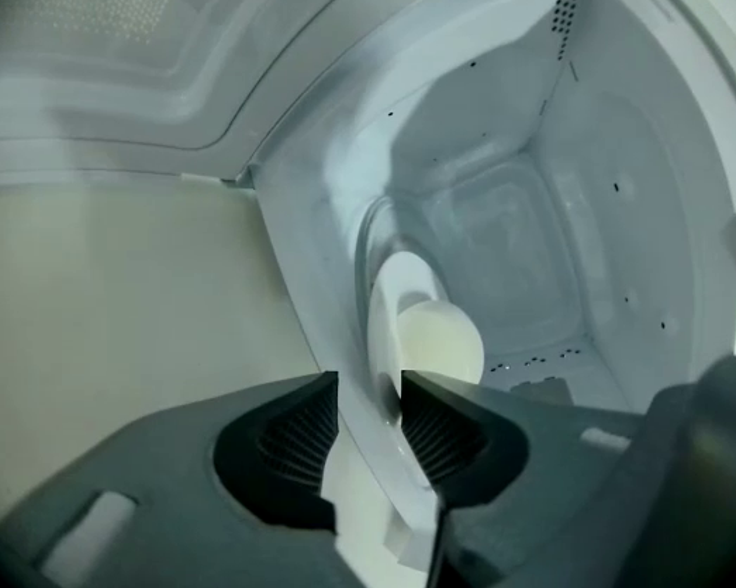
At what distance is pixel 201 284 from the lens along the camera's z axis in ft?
0.327

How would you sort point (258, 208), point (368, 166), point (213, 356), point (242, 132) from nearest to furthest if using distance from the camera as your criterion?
point (242, 132) → point (213, 356) → point (258, 208) → point (368, 166)

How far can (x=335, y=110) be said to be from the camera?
0.077 m

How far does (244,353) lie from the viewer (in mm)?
111

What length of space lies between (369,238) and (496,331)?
0.266 metres

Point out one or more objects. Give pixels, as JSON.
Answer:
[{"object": "round white plate", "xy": [391, 300]}]

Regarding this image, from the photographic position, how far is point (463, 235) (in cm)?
29.5

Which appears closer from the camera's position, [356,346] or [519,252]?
[356,346]

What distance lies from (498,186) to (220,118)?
323 millimetres

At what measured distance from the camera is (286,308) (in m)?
0.137

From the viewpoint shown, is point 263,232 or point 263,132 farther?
point 263,232

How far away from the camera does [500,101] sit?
11.4cm

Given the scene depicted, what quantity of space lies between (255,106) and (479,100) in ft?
0.530

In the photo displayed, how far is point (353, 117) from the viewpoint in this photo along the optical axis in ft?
0.280

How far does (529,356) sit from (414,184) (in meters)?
0.294

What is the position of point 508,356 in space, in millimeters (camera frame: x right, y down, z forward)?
(210, 99, 282)

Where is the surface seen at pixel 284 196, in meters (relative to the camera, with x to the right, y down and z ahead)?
(-0.046, -0.053, 0.104)

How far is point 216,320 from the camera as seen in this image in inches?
4.04
